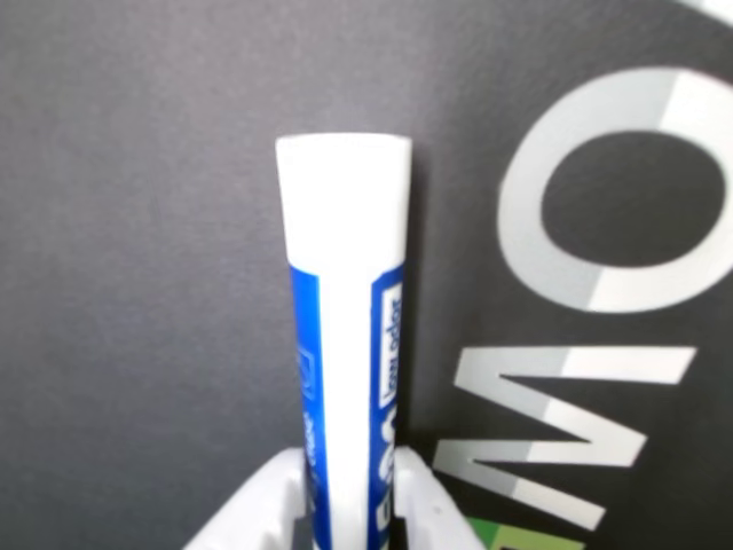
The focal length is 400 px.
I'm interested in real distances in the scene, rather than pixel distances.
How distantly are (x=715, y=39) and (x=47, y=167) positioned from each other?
10.5cm

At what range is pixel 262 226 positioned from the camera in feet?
0.229

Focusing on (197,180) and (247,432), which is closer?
(197,180)

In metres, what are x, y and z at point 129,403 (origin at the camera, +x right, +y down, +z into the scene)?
(-0.054, 0.028, 0.091)

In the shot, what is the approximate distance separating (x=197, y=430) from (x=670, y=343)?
0.098 metres

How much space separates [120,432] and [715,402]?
127 millimetres

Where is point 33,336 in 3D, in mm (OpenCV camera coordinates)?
(-72, 12, 86)

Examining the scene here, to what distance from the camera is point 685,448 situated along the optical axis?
0.258 ft

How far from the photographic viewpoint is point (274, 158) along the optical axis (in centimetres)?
6.4

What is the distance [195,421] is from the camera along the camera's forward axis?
9.1 cm

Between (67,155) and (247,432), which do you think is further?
(247,432)

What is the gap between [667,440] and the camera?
7.8 centimetres

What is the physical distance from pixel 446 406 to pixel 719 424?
0.172 feet

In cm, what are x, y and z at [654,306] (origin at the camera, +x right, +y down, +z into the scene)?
(4.9, 0.4, 6.7)

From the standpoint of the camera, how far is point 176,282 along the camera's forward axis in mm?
76

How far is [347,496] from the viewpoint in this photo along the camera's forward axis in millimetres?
72

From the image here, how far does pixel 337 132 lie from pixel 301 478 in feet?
0.204

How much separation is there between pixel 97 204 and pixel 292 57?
0.044m

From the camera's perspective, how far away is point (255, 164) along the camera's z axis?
0.065 meters

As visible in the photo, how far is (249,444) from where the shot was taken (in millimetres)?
92
